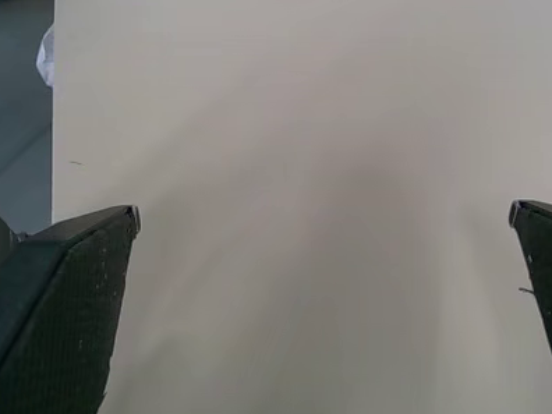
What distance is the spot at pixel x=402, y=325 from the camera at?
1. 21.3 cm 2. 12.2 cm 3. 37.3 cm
2
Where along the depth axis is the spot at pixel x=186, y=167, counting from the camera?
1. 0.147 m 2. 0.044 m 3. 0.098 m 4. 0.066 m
1
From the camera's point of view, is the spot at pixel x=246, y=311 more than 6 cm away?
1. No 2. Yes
2
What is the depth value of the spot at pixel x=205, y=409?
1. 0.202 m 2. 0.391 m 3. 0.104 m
3
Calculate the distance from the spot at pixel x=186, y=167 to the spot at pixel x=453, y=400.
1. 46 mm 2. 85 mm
2
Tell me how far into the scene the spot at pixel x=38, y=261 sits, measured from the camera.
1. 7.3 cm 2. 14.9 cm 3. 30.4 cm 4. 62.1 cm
1
